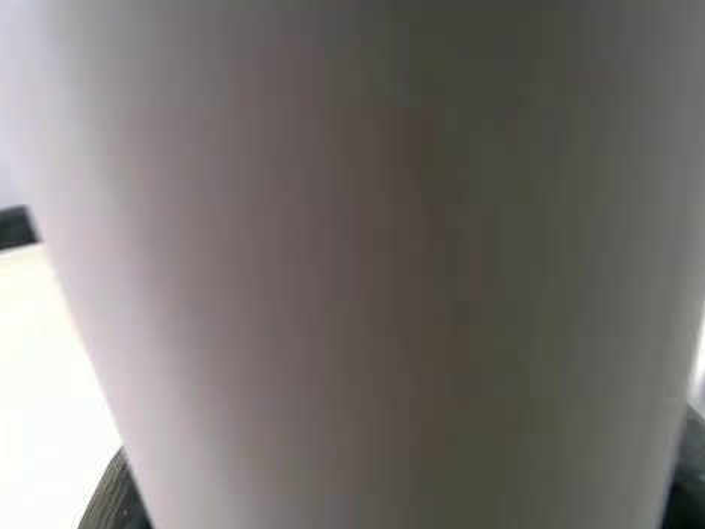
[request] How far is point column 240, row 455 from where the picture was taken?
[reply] roughly 5.6 centimeters
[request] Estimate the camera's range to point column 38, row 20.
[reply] roughly 4.4 centimeters
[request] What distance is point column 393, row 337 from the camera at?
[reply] roughly 4.9 centimeters
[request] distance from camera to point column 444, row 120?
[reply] roughly 4.3 centimeters
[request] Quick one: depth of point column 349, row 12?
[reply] roughly 4.1 centimeters
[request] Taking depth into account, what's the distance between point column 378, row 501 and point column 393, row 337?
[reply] roughly 1.7 centimeters
